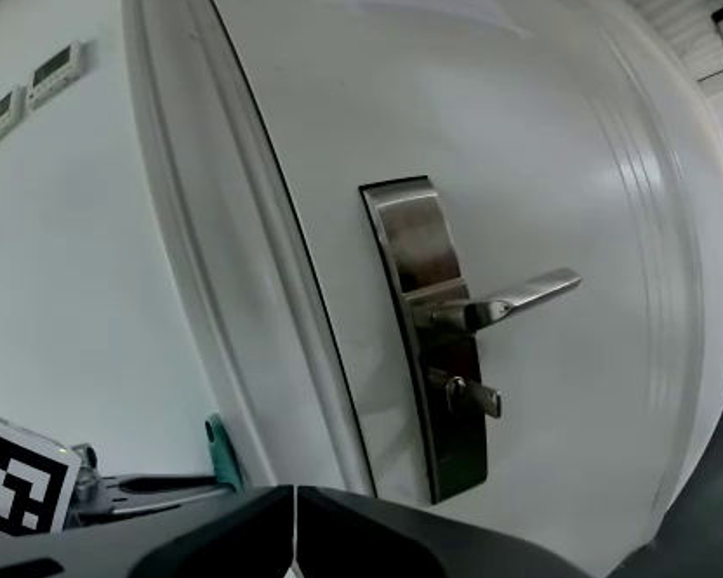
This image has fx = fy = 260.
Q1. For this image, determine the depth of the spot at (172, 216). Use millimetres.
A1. About 175 millimetres from the camera.

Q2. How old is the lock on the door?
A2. I can't tell its age from the photo.

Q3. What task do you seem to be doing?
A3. Probably opening a door

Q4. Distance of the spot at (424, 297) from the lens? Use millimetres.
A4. 237 millimetres from the camera.

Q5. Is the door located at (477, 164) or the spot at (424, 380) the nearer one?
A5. Should be the spot at (424, 380).

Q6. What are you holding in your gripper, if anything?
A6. My gripper doesn't appear to be holding anything.

